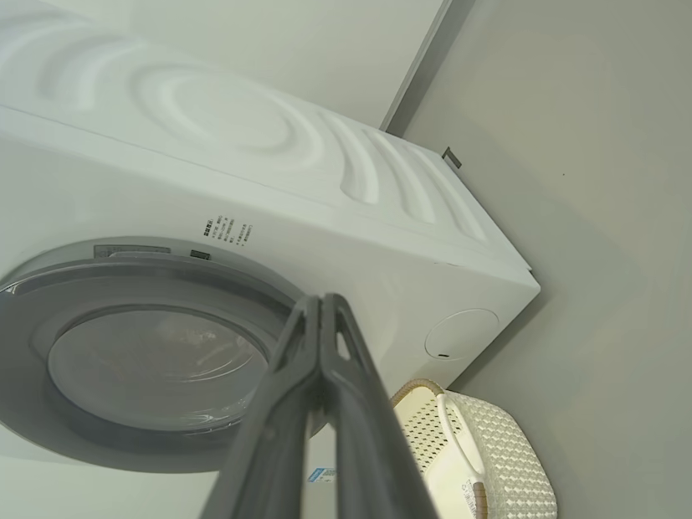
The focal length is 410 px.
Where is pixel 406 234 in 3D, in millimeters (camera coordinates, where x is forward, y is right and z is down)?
(517, 74, -30)

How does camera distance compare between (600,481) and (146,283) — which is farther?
(600,481)

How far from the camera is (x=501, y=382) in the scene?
2.097ft

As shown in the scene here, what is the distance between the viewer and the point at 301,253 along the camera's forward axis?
1.512 ft

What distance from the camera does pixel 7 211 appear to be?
0.370m

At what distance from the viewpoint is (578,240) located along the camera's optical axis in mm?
579

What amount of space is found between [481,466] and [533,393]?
159mm

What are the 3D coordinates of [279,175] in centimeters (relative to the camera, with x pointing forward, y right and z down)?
(48.2, -7.8, -9.8)

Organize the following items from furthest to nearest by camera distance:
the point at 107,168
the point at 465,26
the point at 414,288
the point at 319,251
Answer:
the point at 465,26
the point at 414,288
the point at 319,251
the point at 107,168

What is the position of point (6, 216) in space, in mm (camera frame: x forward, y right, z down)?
(373, -325, -41)

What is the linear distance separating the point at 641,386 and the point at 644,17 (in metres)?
0.492

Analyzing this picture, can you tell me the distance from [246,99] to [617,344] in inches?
23.29

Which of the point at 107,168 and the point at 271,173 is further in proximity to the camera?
the point at 271,173

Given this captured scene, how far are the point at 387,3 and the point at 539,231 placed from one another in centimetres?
62.4

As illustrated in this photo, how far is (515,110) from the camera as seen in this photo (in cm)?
76.7

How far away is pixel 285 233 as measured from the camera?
1.446ft

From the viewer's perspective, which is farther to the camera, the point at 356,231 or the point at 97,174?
the point at 356,231

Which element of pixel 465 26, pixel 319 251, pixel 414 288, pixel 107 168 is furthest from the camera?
pixel 465 26

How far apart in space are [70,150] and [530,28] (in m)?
0.812

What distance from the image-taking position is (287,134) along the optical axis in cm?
58.8

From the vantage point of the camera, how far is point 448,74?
3.387 feet

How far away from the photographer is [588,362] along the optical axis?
52.3 cm

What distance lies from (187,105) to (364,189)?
25.2 centimetres
